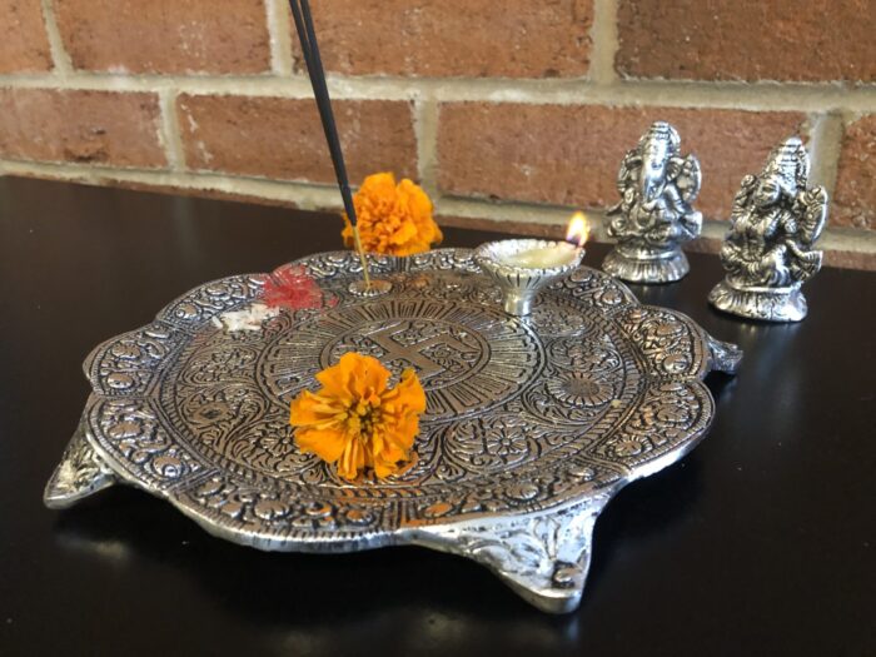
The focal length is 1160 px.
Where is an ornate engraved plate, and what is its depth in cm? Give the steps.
Location: (476, 424)
Opposite edges: (85, 419), (711, 409)
Apparent size = sqrt((711 - 85)**2 + (419 - 409)**2) = 626 px
Physical size ~ 19.7 cm
Distance = focal length * physical size / apparent size = 1160 * 19.7 / 626 = 36.5 cm
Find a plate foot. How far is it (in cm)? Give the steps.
Location: (528, 551)
Opposite edges: (416, 536), (588, 561)
Apparent size = sqrt((588 - 416)**2 + (561 - 536)**2) = 174 px
Physical size ~ 4.7 cm
Distance = focal length * physical size / apparent size = 1160 * 4.7 / 174 = 31.3 cm
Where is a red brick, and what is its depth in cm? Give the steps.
Location: (593, 150)
Opposite edges: (438, 153), (801, 125)
Apparent size = sqrt((801 - 438)**2 + (153 - 125)**2) = 364 px
Physical size ~ 20.1 cm
Distance = focal length * physical size / apparent size = 1160 * 20.1 / 364 = 64.1 cm
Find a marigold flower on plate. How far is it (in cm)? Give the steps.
Location: (359, 417)
Opposite edges: (289, 422), (424, 409)
Apparent size = sqrt((424 - 289)**2 + (422 - 409)**2) = 136 px
Physical size ~ 3.9 cm
Distance = focal length * physical size / apparent size = 1160 * 3.9 / 136 = 33.3 cm
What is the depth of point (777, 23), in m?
0.554
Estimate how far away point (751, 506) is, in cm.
34.2
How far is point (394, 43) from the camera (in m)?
0.664
